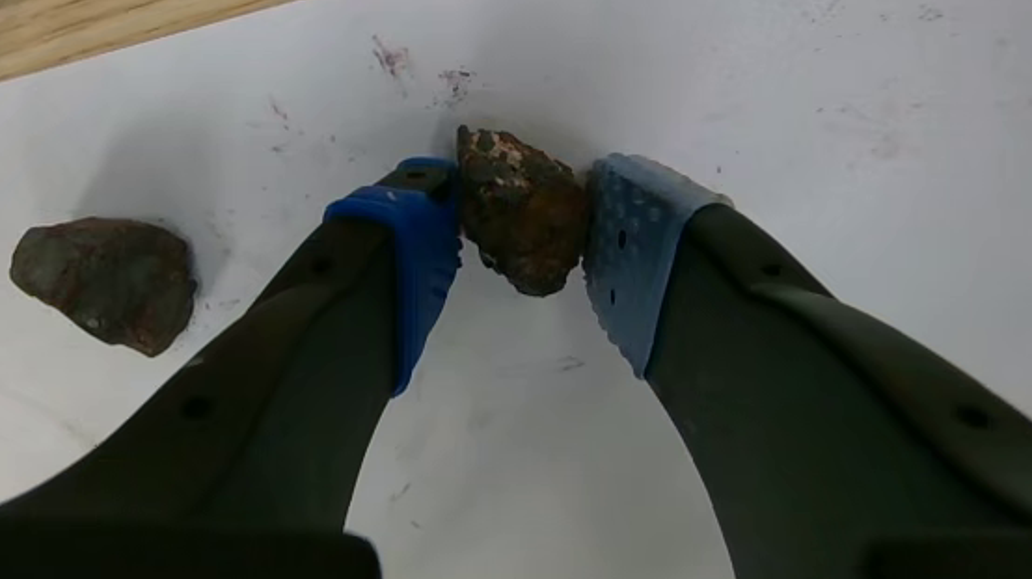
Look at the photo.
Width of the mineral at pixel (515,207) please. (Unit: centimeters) 2.0
